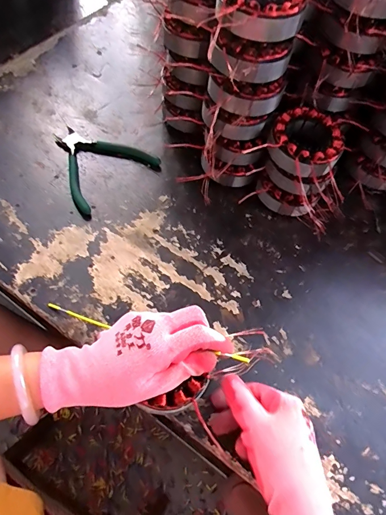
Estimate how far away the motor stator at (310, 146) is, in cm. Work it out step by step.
Edges: (268, 141), (344, 141)
True span across the line of sight: about 9.4 cm
Span in the image = 344 - 268 = 76 px
Focal length: about 360 px
Distance = focal length * true span / span in the image = 360 * 9.4 / 76 = 44.5 cm
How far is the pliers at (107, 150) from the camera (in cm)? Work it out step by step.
Edges: (79, 213), (158, 158)
True span across the line of sight: about 13.7 cm
Span in the image = sqrt((158 - 79)^2 + (213 - 158)^2) = 96 px
Distance = focal length * true span / span in the image = 360 * 13.7 / 96 = 51.4 cm
